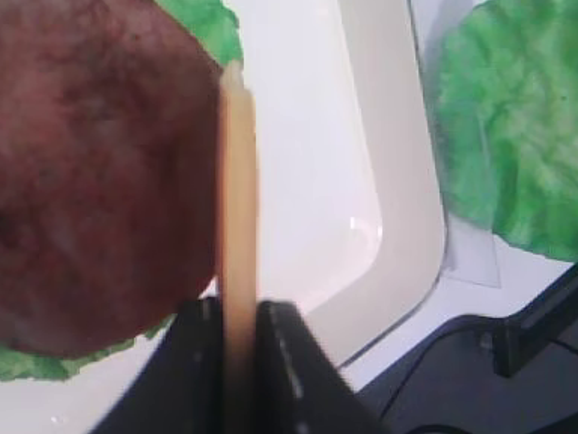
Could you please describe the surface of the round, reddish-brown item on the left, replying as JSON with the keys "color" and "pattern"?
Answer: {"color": "reddish-brown", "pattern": "mottled with darker patches"}
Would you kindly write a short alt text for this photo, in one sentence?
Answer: A close-up from above of a brown patty-like item on a green leafy piece in a white tray, with another green piece beside the tray.
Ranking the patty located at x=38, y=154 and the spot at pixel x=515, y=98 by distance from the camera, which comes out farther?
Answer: spot at pixel x=515, y=98
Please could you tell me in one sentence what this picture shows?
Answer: It shows a gripper's view of a white tray holding a round brown patty-like item over something green and leafy, with a blurry orange-tan stick-like object in front and another green leafy piece to the right.
